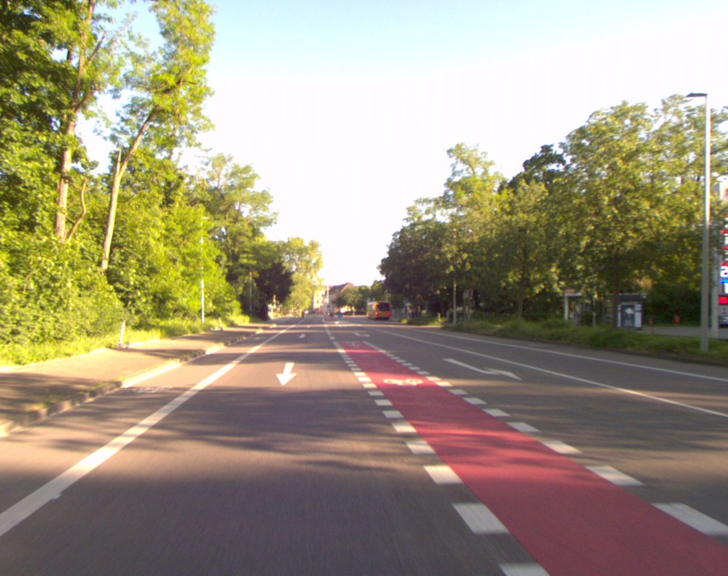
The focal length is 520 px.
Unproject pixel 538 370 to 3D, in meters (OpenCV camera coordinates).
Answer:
(4.51, 2.23, 14.43)

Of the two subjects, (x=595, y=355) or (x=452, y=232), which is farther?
(x=452, y=232)

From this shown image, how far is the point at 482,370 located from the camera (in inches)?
560

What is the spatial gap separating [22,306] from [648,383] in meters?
16.9

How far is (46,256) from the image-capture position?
15.5 metres

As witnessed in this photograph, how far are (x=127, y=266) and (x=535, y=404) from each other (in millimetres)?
24515

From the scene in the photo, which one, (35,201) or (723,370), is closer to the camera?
(723,370)

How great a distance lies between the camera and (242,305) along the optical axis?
6444 cm

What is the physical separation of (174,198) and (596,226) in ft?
103

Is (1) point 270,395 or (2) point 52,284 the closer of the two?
(1) point 270,395

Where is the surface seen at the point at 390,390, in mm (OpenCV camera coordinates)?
(478, 2130, 10863)

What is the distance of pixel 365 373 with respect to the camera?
1377 centimetres

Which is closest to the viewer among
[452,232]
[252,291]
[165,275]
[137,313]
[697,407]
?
[697,407]

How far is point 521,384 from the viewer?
1170cm

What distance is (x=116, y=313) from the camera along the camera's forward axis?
2216 centimetres

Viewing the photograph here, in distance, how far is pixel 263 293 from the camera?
235 ft

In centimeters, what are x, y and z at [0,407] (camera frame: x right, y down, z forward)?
(-627, 204, 822)

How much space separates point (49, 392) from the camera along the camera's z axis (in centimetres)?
987

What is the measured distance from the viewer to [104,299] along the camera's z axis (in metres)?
22.5

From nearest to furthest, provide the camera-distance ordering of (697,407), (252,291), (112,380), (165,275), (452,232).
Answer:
(697,407), (112,380), (165,275), (452,232), (252,291)

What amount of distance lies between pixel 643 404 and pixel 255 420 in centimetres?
654

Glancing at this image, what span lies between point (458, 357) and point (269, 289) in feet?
190

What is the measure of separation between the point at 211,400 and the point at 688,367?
15.2 m
